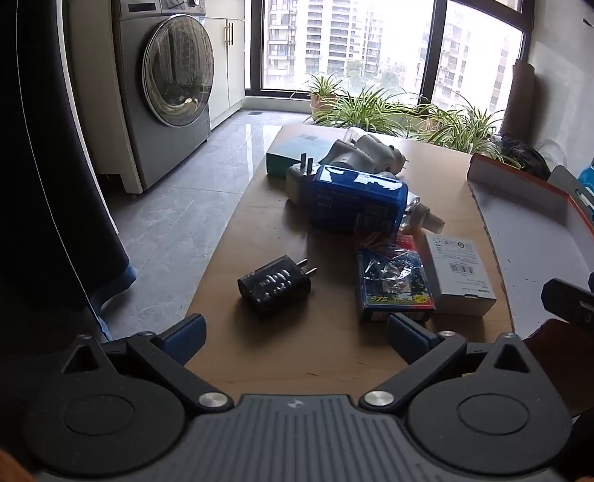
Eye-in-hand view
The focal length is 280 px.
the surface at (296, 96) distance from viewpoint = 180.0 cm
